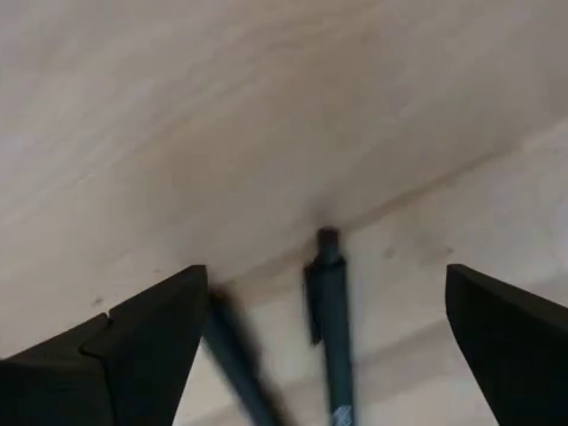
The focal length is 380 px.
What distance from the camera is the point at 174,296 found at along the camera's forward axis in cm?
8.3

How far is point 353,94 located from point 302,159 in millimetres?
21

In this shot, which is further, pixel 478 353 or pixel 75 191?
pixel 75 191

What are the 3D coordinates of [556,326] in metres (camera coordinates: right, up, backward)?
(0.049, -0.020, -0.067)

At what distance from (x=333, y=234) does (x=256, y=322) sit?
4.2 centimetres

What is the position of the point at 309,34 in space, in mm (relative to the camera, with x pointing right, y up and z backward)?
(6, 43, -91)

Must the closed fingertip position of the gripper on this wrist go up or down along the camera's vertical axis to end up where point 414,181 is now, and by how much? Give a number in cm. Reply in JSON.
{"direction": "up", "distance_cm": 2.8}

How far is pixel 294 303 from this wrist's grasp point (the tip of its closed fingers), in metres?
0.021

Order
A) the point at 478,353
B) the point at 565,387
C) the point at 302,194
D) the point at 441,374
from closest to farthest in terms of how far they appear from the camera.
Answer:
the point at 565,387 → the point at 478,353 → the point at 302,194 → the point at 441,374

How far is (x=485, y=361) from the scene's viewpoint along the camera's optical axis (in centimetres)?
8.6

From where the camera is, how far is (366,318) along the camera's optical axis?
5.01 inches

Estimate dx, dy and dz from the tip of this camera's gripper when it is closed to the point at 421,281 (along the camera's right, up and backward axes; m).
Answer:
(0.032, -0.002, -0.011)

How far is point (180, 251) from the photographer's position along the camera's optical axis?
118mm

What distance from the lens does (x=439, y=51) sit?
0.302ft

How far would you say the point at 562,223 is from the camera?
11.1 cm

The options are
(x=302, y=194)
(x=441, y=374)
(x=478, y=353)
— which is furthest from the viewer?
(x=441, y=374)

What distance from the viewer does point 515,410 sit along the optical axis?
7.7cm

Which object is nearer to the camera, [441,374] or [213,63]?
[213,63]

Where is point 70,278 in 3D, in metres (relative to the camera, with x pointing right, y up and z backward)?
(-0.069, -0.021, -0.123)

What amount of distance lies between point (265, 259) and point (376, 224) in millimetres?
35

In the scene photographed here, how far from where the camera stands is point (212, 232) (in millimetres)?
115

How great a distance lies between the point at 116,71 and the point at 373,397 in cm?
13.8

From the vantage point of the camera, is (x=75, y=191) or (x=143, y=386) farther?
(x=75, y=191)

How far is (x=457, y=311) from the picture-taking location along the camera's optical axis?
0.097 metres

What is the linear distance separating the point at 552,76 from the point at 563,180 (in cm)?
3.0

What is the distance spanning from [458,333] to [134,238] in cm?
9.5

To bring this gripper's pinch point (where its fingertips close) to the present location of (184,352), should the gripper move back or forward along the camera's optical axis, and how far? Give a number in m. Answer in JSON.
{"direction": "back", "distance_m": 0.021}
